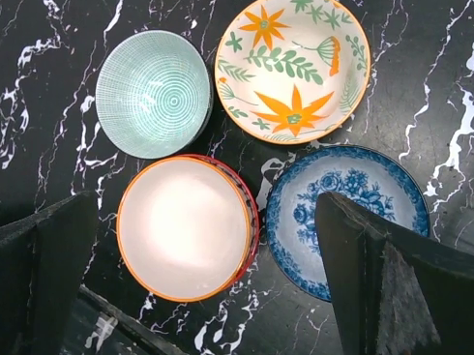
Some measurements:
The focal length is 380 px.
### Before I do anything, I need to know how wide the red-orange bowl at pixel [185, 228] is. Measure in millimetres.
117 mm

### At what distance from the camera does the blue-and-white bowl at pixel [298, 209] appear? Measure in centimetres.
32.6 cm

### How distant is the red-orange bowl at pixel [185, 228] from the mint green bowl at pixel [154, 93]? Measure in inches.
5.2 in

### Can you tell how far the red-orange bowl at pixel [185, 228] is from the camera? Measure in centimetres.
32.0 cm

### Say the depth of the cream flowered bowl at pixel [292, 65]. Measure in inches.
13.3 in

